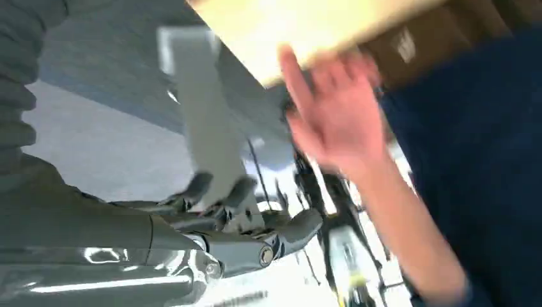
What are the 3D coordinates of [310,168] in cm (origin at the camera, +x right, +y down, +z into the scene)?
(29.6, 9.9, 208.4)

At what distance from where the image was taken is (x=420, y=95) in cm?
51.4

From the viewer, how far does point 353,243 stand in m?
1.779

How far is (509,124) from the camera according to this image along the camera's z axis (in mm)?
420

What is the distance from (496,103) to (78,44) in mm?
1520

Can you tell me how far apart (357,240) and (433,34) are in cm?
153.9

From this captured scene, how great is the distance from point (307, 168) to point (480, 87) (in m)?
1.653

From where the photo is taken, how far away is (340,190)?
1976 millimetres

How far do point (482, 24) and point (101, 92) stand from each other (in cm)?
171.5

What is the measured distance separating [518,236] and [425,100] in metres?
0.257

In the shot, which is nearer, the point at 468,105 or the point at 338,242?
the point at 468,105

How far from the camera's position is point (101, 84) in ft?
4.895

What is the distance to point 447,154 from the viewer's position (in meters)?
0.484

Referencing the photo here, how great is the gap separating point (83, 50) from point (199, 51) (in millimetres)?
529

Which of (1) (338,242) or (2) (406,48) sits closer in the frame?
(2) (406,48)

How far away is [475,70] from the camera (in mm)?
451

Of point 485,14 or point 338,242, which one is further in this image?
point 338,242

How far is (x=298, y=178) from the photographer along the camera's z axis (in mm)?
2056

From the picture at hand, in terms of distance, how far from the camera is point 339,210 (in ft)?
6.259

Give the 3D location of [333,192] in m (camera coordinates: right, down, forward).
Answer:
(0.439, 0.267, 1.970)

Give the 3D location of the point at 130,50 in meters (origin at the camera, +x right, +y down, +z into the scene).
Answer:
(-0.697, -0.518, 1.352)
